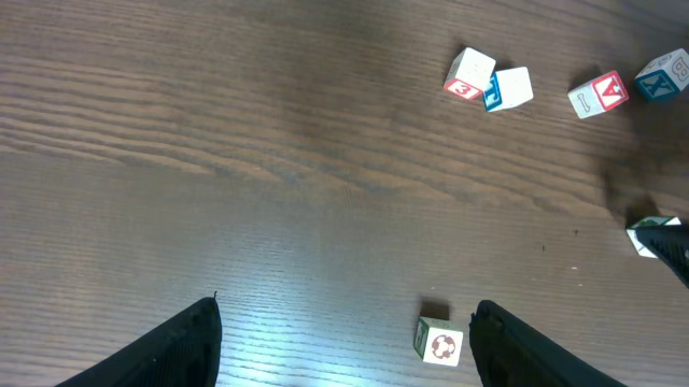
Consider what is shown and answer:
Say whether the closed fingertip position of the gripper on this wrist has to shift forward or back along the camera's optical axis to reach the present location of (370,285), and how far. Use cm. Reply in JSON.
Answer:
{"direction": "forward", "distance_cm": 22.1}

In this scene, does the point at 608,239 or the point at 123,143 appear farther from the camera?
the point at 608,239

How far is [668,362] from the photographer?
13.68 inches

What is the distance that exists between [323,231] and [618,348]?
31.5cm

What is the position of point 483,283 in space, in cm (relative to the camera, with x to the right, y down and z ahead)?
(12.9, 8.4, 32.9)

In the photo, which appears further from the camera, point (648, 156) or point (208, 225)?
point (648, 156)

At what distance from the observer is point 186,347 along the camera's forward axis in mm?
78

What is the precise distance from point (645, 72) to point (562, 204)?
0.156 meters

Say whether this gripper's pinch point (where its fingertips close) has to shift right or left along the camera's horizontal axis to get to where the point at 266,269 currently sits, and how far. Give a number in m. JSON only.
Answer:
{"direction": "left", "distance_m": 0.070}

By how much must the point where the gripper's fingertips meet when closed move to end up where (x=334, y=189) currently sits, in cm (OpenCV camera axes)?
(-1.1, -3.8, 22.0)

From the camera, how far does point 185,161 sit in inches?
11.89

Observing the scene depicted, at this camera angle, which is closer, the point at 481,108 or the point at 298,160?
the point at 298,160

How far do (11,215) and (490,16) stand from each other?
46.1 cm

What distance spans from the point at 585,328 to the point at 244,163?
1.185 ft

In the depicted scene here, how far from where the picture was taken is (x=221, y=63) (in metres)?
0.308

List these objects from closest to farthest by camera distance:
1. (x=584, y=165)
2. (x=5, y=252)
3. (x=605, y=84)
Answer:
(x=5, y=252) → (x=605, y=84) → (x=584, y=165)

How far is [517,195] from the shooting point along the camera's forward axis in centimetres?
33.5

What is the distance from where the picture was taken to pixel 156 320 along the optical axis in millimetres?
295

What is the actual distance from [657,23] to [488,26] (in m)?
0.185

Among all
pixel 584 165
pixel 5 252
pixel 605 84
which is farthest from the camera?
pixel 584 165

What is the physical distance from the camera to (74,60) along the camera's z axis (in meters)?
0.295

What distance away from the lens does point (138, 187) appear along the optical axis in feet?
0.974

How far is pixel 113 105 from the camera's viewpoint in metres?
0.297

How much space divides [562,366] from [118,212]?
32.9cm

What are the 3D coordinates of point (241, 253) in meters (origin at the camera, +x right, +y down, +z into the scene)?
(-0.092, 0.052, 0.305)

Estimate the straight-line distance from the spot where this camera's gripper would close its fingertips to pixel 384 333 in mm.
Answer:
243

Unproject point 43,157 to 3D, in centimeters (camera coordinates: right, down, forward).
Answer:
(-25.4, -3.1, 28.9)
